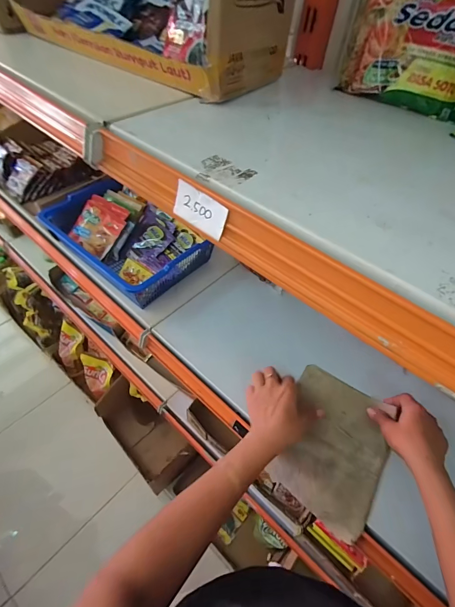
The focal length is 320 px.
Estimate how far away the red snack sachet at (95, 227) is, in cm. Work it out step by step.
Edge pixels: (113, 202), (86, 251)
True span: about 11.5 cm
Span in pixels = sqrt((113 - 86)^2 + (251 - 202)^2) = 56 px
Distance from the camera = focal length * true span / span in pixels = 320 * 11.5 / 56 = 65.7 cm
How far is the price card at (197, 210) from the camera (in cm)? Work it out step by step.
Edge pixels: (175, 196), (224, 226)
True span: about 4.5 cm
Span in pixels = sqrt((224 - 175)^2 + (226 - 196)^2) = 57 px
Distance from the camera = focal length * true span / span in pixels = 320 * 4.5 / 57 = 25.3 cm
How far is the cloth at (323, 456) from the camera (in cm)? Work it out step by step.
Edge pixels: (308, 365), (351, 544)
True span: about 27.3 cm
Span in pixels = sqrt((351 - 308)^2 + (544 - 365)^2) = 184 px
Distance from the camera = focal length * true span / span in pixels = 320 * 27.3 / 184 = 47.5 cm
